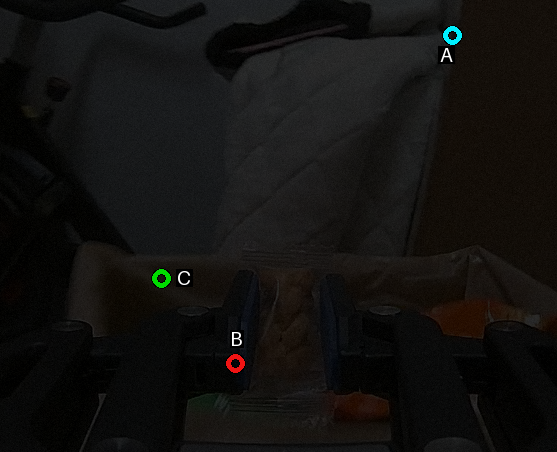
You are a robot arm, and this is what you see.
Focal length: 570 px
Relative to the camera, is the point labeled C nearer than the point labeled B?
no
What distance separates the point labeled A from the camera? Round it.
59 centimeters
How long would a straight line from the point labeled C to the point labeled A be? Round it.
43 centimeters
